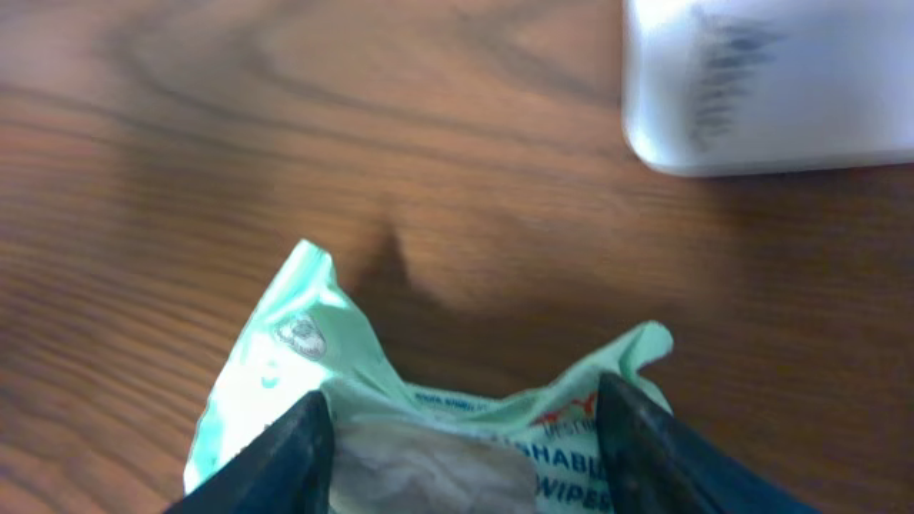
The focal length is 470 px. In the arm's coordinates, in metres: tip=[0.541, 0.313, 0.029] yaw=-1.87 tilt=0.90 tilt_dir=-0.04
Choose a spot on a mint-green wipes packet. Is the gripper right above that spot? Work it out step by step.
Mint-green wipes packet: at (427, 420)
Spot straight below the gripper: (451, 425)
Error right in the image ≈ -0.006 m
Error up in the image ≈ 0.001 m
Image right, in the arm's axes = (cos(yaw), sin(yaw)) = (cos(-1.87), sin(-1.87)) = (-0.295, -0.956)
Image up, in the arm's axes = (-sin(yaw), cos(yaw)) = (0.956, -0.295)
Move = error right × image right + error up × image up = -0.006 × (-0.295, -0.956) + 0.001 × (0.956, -0.295) = (0.003, 0.005) m
Goal = tip + move = (0.541, 0.313) + (0.003, 0.005) = (0.544, 0.318) m
Distance to move = √(0.003² + 0.005²) = 0.006 m
Lined up (within 0.02 m)? 0.006 < 0.02, so yes
